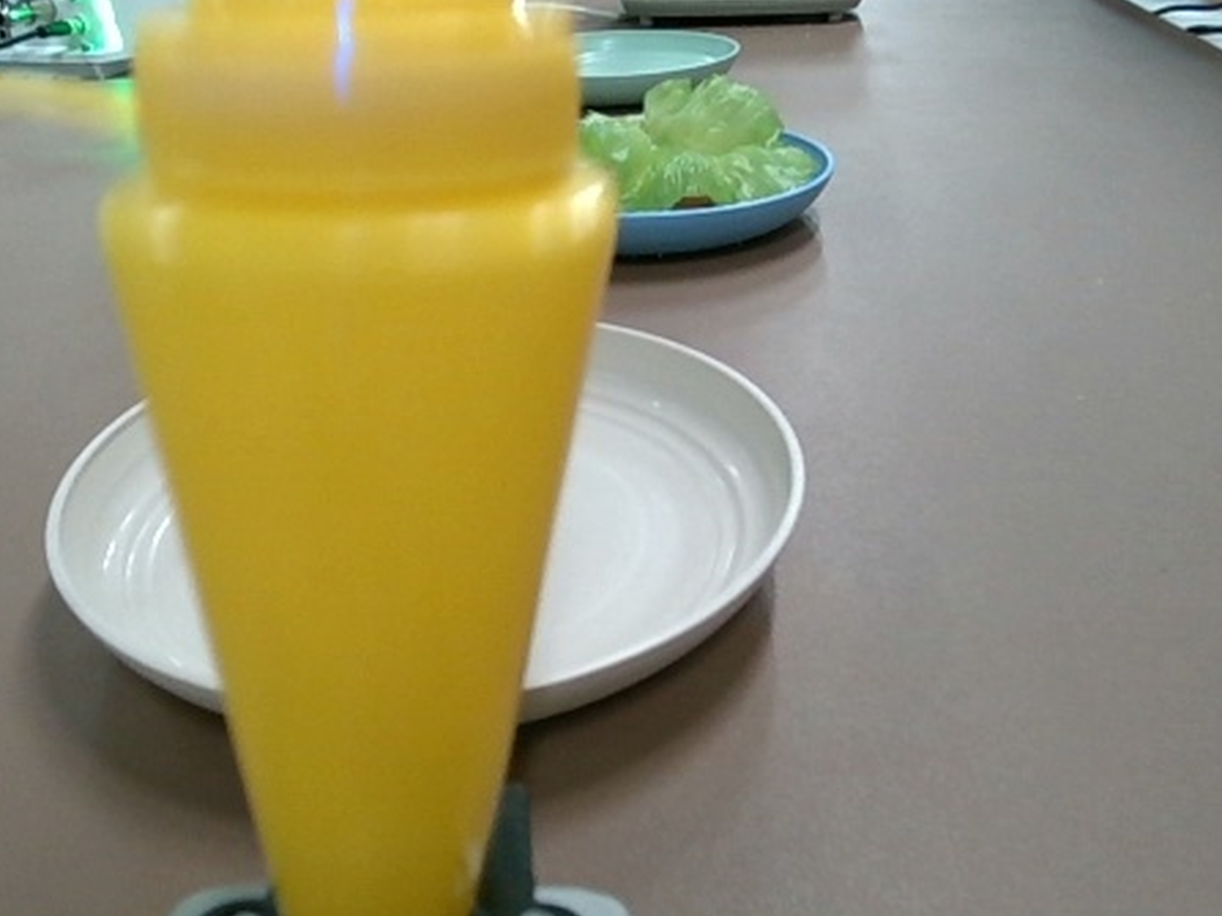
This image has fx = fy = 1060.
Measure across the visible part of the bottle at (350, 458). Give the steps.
True size ≈ 2.8 cm
Endpoints: (148, 421), (556, 496)
Size in the image = sqrt((556 - 148)^2 + (496 - 421)^2) = 415 px
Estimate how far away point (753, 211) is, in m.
0.466
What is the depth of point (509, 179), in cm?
6.2
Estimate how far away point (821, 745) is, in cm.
22.4
